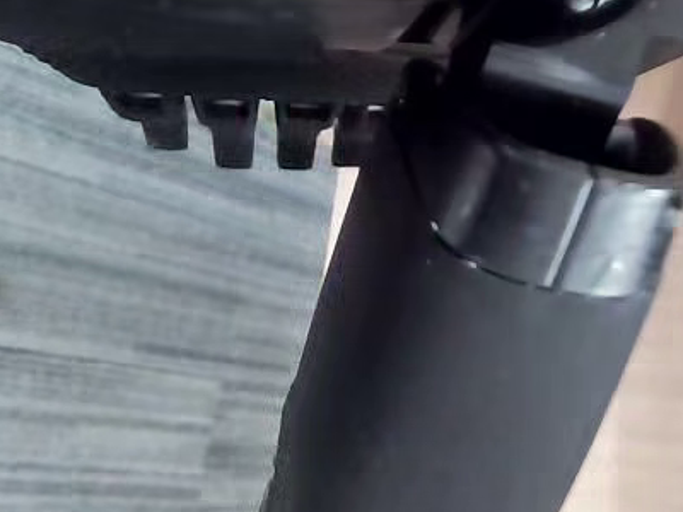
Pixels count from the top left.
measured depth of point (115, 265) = 54 cm
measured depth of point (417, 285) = 4 cm
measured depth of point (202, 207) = 60 cm
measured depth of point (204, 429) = 57 cm
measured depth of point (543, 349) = 4 cm
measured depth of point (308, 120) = 12 cm
